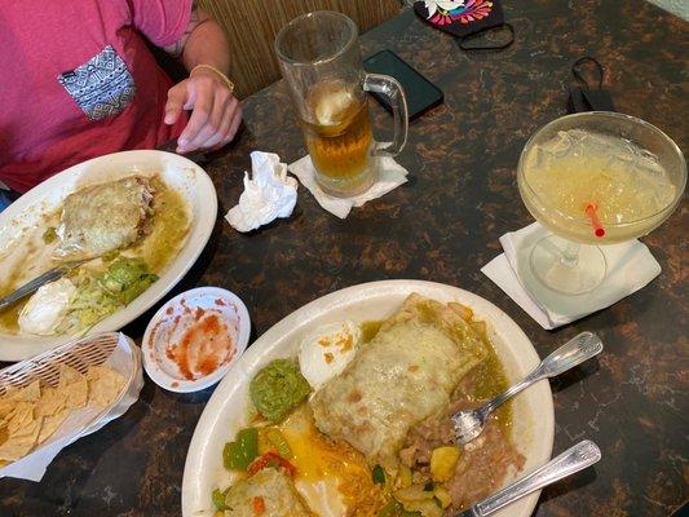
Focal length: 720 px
What depth does the camera see the black smartphone seen at column 407, row 80 at, in cm? Round it. Number only.
79
Which has more distance from the camera: the glass beer mug seen at column 338, row 100 or the margarita glass seen at column 595, row 191?
glass beer mug
Estimate how far from the lens the spot at column 224, row 374 is. [cm] Round it. Number only.
61
Find the distance between the small white bowl seen at column 177, row 327 and the camera. [cm] Round it. Number only.
65
how about the spot at column 623, row 136, is it farther than 100 cm from the camera
No.
Give me the range from the camera to the spot at column 259, row 222. [cm] Round it. Number only.
71
i need the depth for the spot at column 349, row 392
[cm] Round it. Number only.
57
Length of the straight line joining the black smartphone seen at column 407, row 80 and the glass beer mug seen at column 338, row 100, in cm? Round it. Number only.
16
